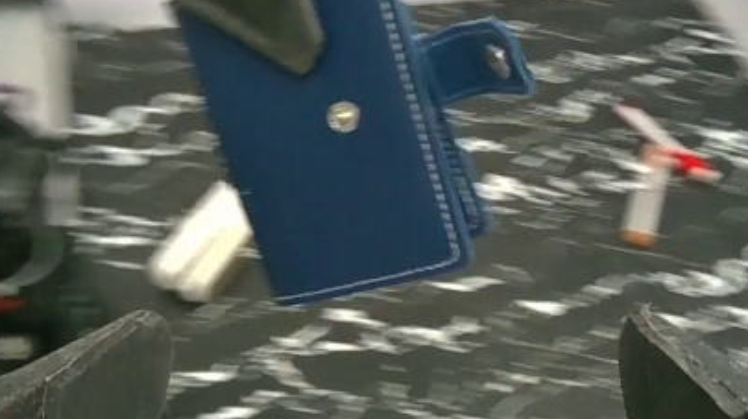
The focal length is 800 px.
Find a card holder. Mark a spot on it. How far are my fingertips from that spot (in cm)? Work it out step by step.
Where the fingertips would meet: pixel (391, 330), depth ≈ 14.9 cm
Card holder: pixel (348, 144), depth ≈ 23.4 cm
Forward = object depth − fingertip depth = 23.4 − 14.9 = 8.5 cm
Right of the fingertips ≈ -1.7 cm
Down from the fingertips ≈ -4.4 cm
Distance = √(forward² + right² + down²) = √(8.5² + (-1.7)² + (-4.4)²) = 9.7 cm
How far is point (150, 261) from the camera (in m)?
0.623
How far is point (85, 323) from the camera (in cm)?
58.5
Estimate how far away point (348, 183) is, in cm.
23.7
